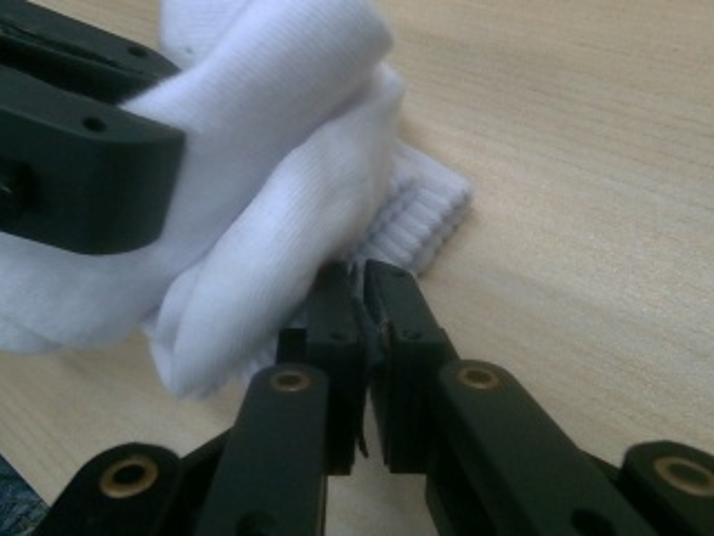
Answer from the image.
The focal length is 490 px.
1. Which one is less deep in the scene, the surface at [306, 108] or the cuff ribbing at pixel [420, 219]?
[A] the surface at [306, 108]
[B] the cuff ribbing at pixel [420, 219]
A
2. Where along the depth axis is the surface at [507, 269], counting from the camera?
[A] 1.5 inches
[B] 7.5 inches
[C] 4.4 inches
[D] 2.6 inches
C
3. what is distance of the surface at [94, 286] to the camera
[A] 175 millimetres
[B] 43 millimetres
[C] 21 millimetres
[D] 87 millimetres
D
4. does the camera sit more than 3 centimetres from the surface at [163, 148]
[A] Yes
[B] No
A
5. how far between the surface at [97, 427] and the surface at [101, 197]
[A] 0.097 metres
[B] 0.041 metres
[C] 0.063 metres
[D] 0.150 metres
A
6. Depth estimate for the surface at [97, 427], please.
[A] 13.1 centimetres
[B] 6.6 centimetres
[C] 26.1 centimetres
A
